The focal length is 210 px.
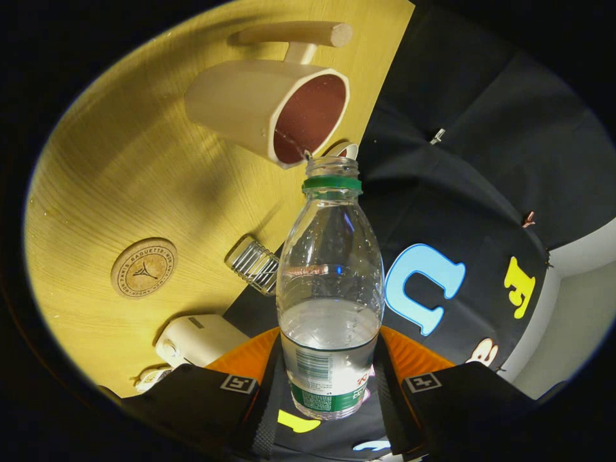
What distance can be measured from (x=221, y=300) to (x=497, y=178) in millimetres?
1273

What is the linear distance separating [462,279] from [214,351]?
892 millimetres

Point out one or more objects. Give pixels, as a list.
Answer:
- clear plastic bottle (330, 282)
- round cork coaster (144, 267)
- cream cup (269, 109)
- wooden worktop (128, 160)

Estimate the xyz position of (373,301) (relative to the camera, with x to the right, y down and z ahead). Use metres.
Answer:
(0.032, 0.040, 0.095)

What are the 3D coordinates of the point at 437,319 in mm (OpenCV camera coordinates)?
(478, 381, 615)

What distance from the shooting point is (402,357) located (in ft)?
0.270

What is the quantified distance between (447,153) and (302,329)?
1.101m

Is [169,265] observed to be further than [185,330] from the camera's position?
No

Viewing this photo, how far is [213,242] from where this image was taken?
32.6 cm

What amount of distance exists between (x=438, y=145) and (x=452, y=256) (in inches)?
24.24

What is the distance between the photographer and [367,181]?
2.683 feet

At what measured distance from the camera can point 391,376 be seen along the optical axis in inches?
2.72

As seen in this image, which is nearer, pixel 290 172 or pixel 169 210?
pixel 169 210

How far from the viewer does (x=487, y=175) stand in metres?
0.722

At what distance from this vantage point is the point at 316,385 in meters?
0.090

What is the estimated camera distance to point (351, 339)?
89 millimetres

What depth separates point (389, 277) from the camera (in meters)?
0.671

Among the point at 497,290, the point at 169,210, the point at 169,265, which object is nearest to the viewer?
the point at 169,210
